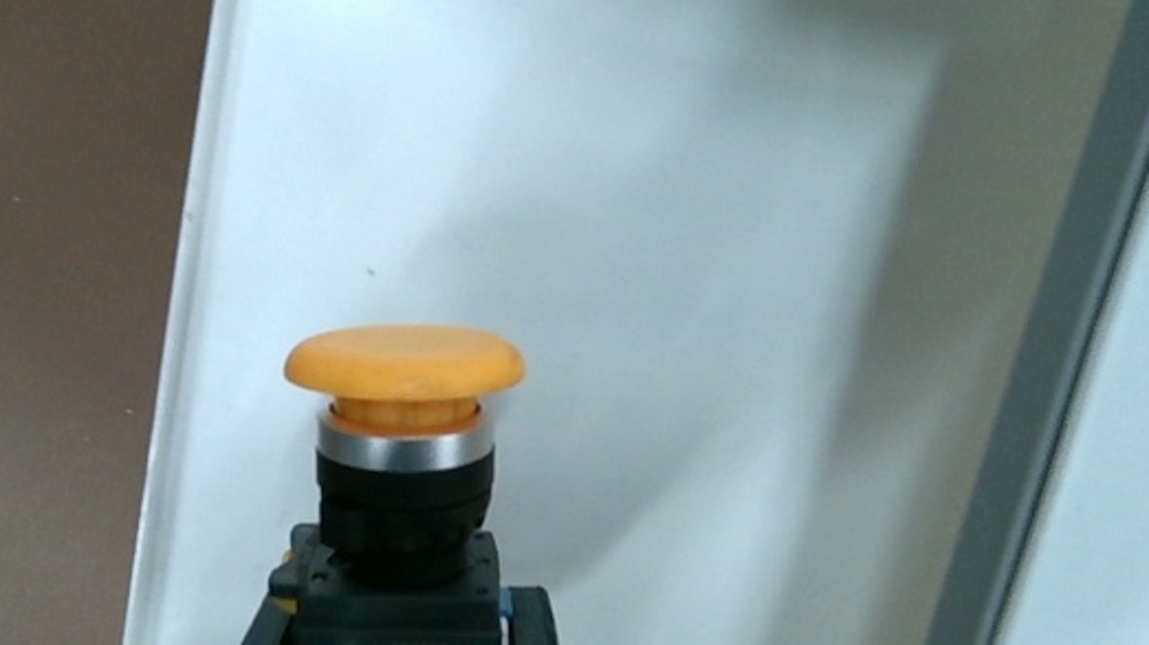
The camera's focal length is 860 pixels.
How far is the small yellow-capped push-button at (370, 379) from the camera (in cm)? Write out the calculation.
Actual size ≈ 3.7 cm
Endpoints: (289, 379), (518, 379)
Size in pixels = 518 - 289 = 229 px
Depth = focal length × actual size / size in pixels = 860 × 3.7 / 229 = 13.9 cm
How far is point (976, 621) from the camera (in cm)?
13.1
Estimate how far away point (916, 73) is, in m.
0.171
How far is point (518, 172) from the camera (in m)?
0.179
